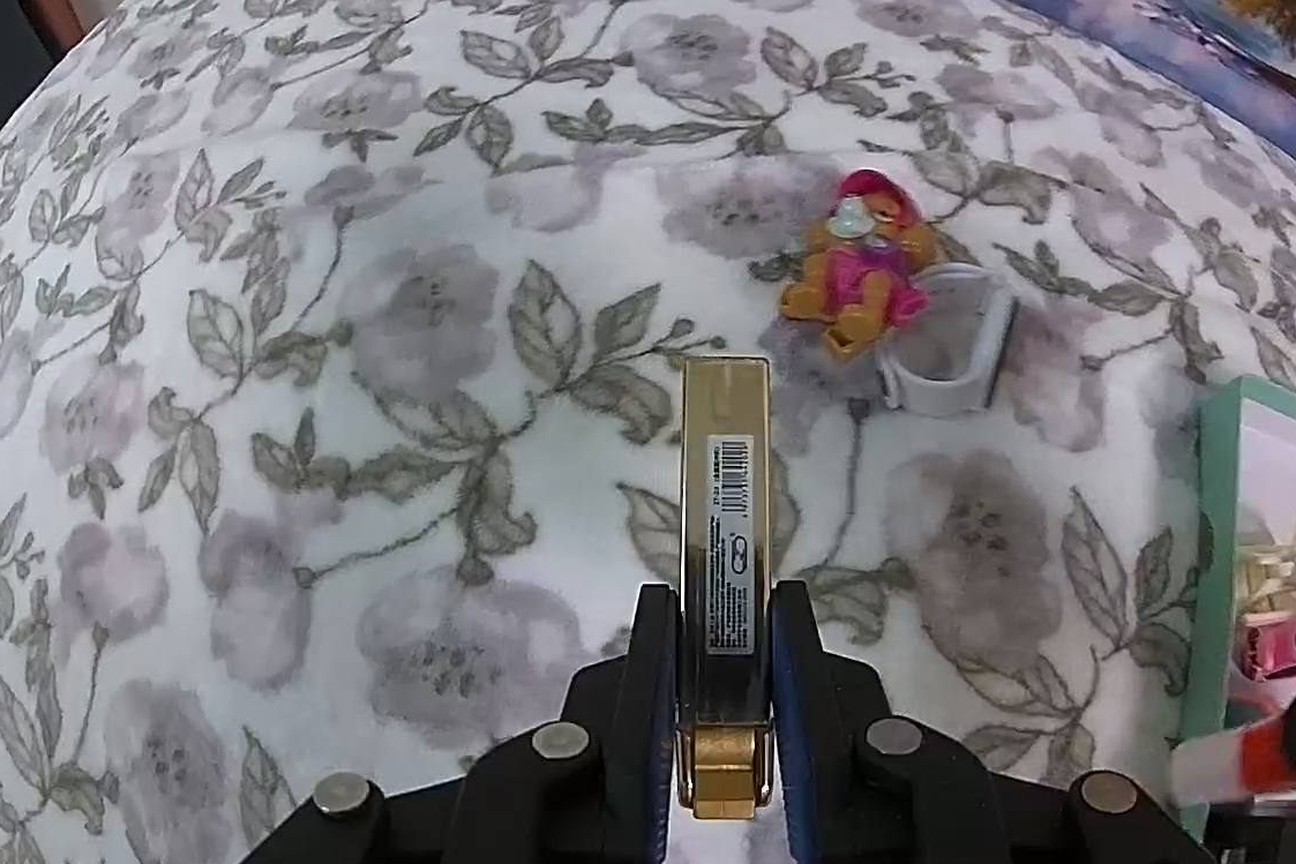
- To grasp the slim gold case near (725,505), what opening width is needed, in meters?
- roughly 0.015 meters
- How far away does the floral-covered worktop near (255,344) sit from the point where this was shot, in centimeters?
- roughly 23.8 centimeters
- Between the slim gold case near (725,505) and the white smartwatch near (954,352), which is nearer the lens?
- the slim gold case
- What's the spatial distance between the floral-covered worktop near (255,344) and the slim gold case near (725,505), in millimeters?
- roughly 223 millimeters
